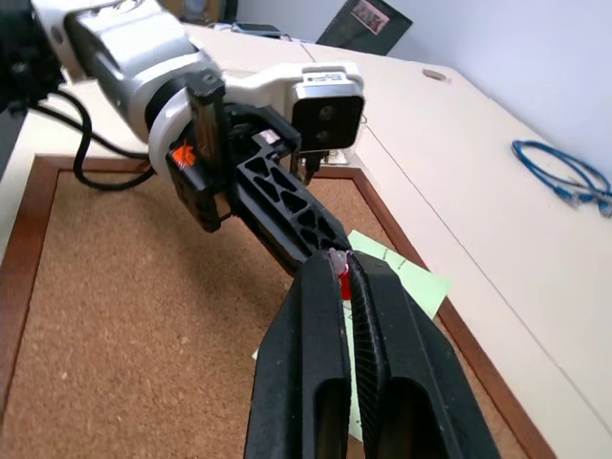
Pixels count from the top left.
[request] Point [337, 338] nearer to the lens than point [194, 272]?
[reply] Yep.
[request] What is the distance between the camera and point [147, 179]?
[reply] About 30.8 cm.
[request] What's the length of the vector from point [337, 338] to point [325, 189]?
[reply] About 30.2 cm.
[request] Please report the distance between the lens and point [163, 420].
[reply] About 17.9 cm.
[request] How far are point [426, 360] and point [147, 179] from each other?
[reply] About 29.3 cm.
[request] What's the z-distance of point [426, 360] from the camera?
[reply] About 6.1 cm.
